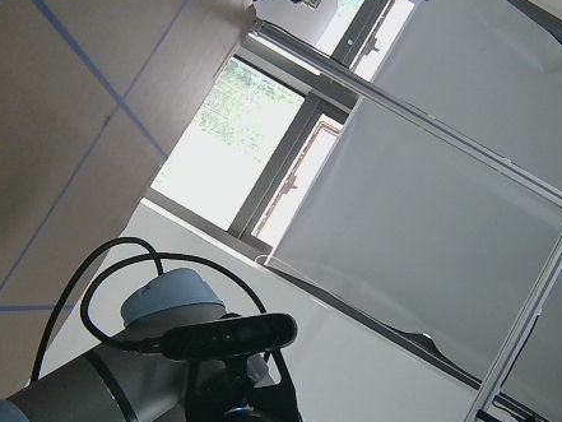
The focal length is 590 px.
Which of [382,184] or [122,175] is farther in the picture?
[382,184]

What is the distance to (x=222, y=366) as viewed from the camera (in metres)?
0.415

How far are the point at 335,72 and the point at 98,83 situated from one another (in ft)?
2.185

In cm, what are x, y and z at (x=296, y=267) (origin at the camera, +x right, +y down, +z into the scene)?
(6.3, 22.9, 240.8)

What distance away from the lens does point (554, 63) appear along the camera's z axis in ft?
8.632

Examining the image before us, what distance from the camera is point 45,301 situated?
3.864 feet

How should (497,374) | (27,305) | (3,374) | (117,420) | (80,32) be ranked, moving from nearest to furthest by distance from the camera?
(117,420) → (80,32) → (27,305) → (3,374) → (497,374)

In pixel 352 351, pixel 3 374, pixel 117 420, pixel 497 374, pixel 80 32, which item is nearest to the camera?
pixel 117 420

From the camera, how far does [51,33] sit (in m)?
0.734

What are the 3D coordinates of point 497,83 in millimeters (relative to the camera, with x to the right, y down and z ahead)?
(966, -569, 2621)

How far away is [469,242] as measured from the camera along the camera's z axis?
2395 millimetres

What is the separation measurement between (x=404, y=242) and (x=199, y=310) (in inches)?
77.52

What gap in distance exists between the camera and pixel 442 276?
2.383m

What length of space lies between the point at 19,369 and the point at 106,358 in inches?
34.32

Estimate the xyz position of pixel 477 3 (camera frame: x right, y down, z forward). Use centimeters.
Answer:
(88.4, -93.5, 266.5)

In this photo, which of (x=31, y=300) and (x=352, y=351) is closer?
(x=31, y=300)

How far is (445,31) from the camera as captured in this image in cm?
265.0

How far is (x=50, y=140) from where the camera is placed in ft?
2.847

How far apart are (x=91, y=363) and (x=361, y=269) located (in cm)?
197.0

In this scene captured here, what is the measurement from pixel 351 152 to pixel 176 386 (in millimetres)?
2028

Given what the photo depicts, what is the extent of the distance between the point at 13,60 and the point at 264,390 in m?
0.506

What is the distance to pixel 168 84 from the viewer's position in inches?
45.59

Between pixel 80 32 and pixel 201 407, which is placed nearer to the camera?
pixel 201 407
